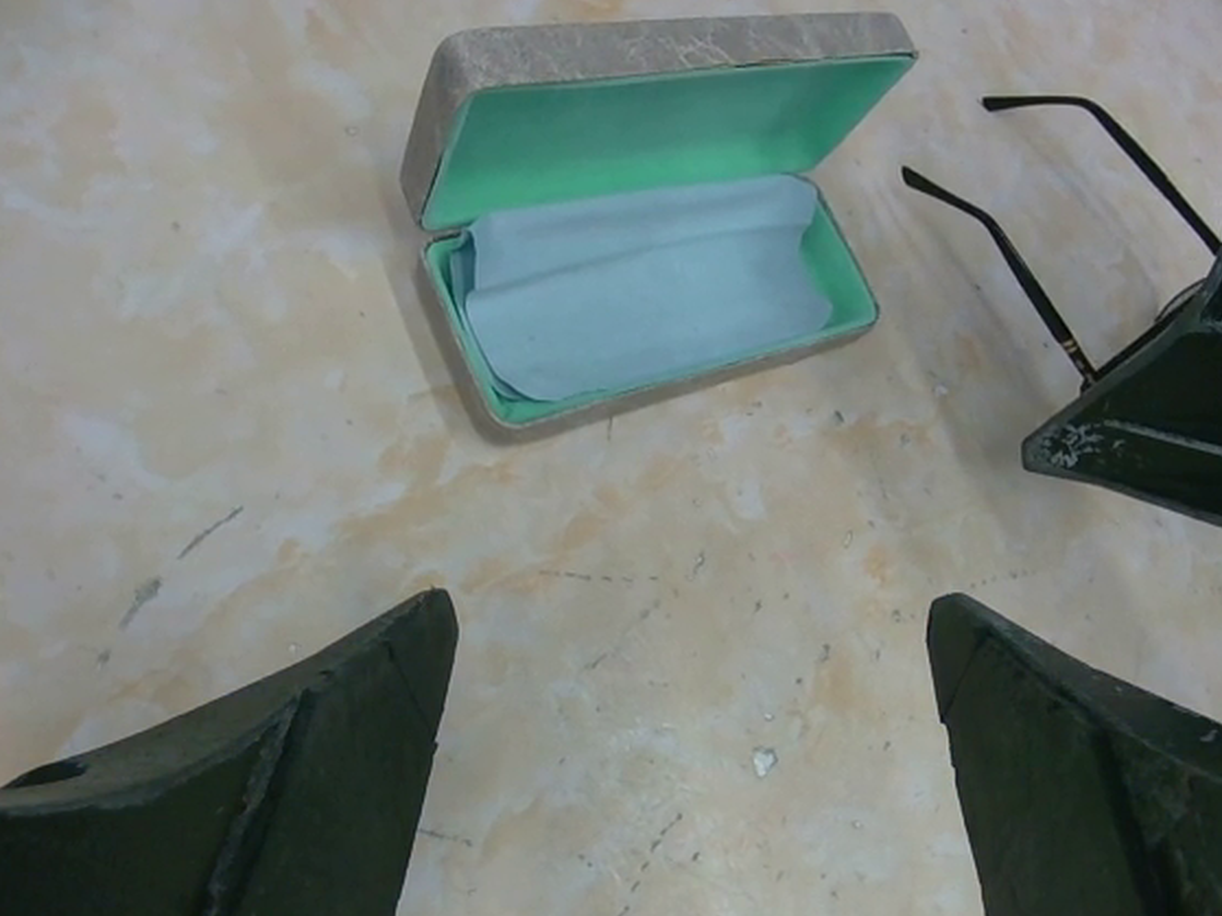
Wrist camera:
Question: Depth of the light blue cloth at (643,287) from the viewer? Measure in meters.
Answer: 0.291m

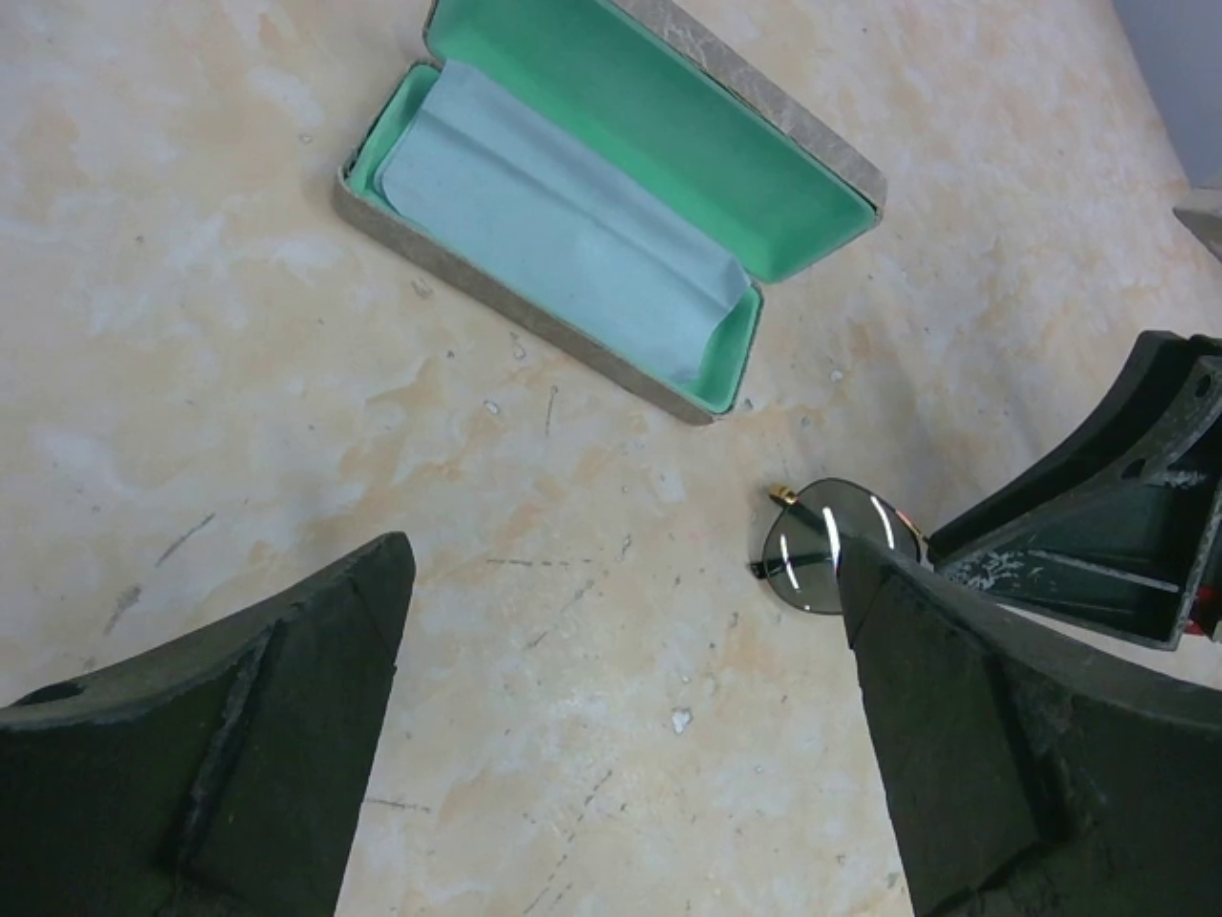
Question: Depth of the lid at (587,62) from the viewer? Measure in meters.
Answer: 0.240m

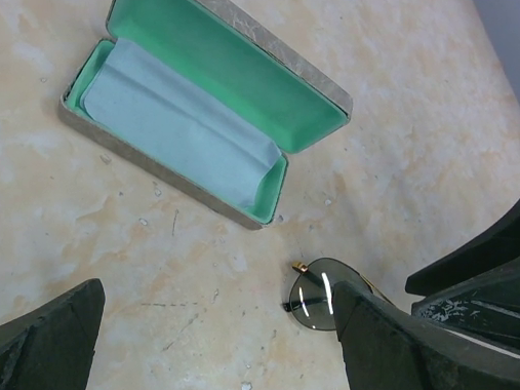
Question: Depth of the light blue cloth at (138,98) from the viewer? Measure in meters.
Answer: 0.270m

